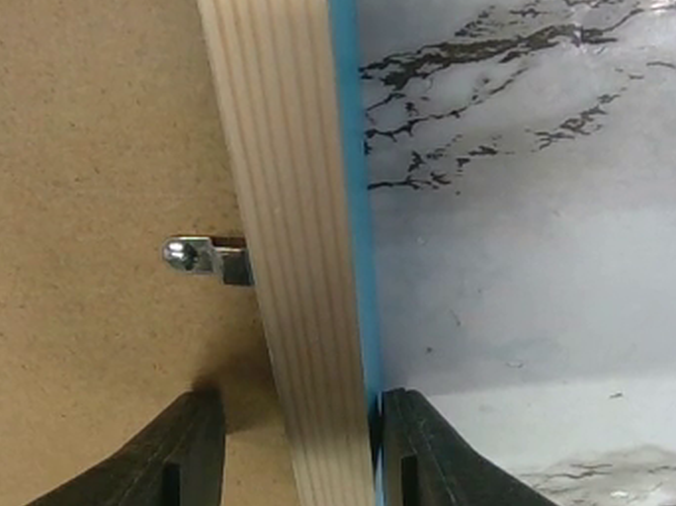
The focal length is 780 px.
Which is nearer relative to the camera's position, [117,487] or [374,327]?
[117,487]

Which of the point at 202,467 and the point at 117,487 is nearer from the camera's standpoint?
the point at 117,487

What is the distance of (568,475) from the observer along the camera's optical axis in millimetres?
164

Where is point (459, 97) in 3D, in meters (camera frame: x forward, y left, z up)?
(0.115, -0.018, 0.023)

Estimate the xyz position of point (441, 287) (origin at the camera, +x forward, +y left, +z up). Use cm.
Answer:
(13.7, -1.8, -0.6)

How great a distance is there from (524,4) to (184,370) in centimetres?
9.4

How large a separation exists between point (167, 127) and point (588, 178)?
66 mm

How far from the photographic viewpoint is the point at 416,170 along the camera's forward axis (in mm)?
123

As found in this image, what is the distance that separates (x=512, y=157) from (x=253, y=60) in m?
0.04

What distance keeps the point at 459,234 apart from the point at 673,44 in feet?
0.14

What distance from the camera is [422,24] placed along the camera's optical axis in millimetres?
109

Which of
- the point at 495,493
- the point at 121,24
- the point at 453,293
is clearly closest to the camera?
the point at 495,493

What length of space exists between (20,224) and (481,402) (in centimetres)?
9.3

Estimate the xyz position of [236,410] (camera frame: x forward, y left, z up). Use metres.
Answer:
(0.160, 0.021, -0.033)

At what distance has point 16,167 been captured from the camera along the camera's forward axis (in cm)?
13.1

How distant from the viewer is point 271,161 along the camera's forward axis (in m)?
0.12

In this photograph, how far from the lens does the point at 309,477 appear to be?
0.501ft

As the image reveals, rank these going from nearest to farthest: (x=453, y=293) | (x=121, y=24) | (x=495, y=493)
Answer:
(x=495, y=493)
(x=121, y=24)
(x=453, y=293)

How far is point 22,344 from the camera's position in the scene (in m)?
0.15

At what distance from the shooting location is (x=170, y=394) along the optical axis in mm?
159

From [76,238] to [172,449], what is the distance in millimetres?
49

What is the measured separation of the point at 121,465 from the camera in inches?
3.97
